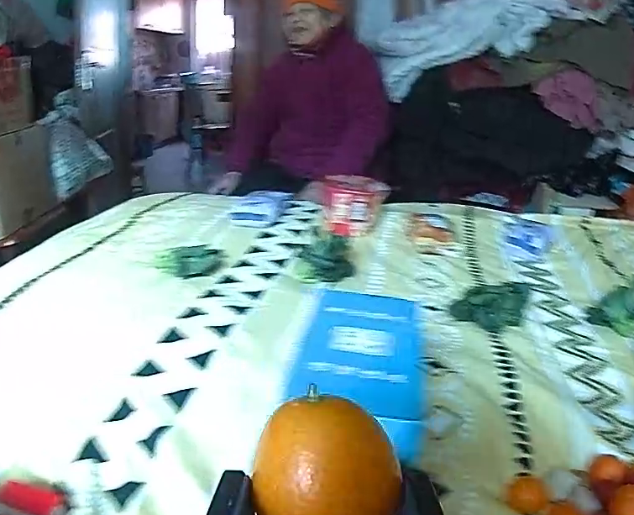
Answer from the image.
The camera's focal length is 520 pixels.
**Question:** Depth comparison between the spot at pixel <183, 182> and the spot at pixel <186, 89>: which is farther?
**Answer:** spot at pixel <186, 89>

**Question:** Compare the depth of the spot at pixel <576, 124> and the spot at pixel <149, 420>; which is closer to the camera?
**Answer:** spot at pixel <149, 420>

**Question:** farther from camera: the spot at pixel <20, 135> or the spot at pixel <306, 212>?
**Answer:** spot at pixel <20, 135>

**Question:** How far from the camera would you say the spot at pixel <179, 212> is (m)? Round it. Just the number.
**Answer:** 1.2

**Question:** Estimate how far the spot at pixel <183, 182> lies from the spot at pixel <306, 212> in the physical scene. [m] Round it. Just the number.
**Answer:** 3.2

